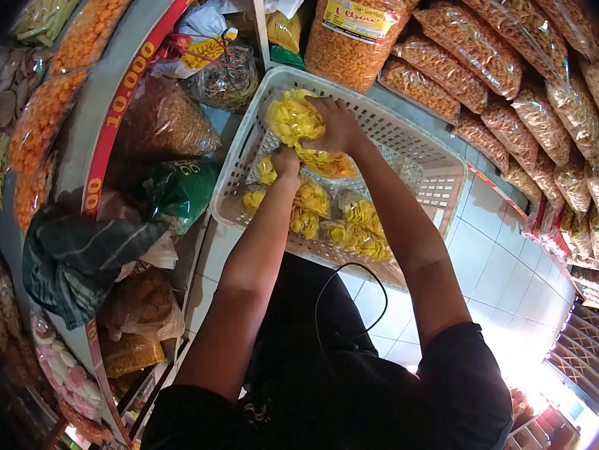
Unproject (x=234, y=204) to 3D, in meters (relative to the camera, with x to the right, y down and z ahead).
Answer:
(-0.180, -0.057, 0.616)

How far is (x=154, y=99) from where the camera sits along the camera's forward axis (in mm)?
329

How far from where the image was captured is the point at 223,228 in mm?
764

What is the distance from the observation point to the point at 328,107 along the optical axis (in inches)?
16.74

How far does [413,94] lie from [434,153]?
0.636ft

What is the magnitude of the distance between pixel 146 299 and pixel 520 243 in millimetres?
1600

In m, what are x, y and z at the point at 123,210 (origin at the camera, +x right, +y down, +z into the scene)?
(-0.336, -0.026, 0.343)

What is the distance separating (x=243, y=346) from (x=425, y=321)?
0.783 ft

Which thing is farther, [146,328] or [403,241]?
[146,328]

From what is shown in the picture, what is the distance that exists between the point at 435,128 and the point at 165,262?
2.477 ft

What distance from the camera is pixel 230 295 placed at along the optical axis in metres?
0.301

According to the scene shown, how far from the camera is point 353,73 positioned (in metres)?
0.413

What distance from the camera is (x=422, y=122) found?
1.721ft

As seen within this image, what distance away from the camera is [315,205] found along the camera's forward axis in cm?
61.7

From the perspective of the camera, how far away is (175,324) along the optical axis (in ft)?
1.868

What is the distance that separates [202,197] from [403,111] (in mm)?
551

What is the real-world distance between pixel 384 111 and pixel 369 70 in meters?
0.119

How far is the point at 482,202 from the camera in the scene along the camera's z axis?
2.464ft

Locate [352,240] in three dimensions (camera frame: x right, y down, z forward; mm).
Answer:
(151, 45, 641)
